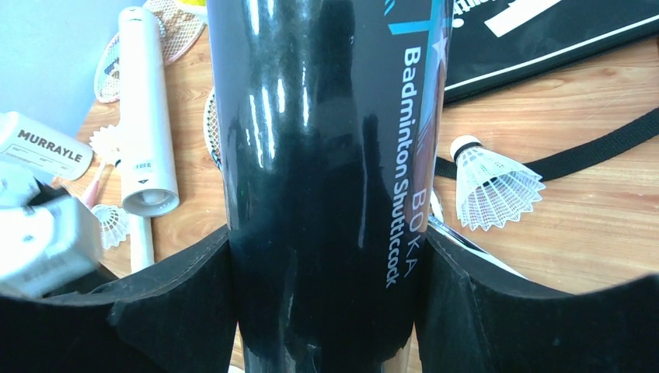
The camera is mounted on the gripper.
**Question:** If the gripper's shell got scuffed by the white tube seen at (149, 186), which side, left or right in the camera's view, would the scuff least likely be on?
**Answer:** Right

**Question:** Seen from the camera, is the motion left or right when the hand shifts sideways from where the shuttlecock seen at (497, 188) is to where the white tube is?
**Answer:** Left

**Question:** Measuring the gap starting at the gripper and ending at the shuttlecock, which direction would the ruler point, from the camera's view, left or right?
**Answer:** Right

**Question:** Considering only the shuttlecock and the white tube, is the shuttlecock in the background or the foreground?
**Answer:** The foreground

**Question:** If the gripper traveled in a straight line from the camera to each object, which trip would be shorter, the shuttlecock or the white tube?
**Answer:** The shuttlecock

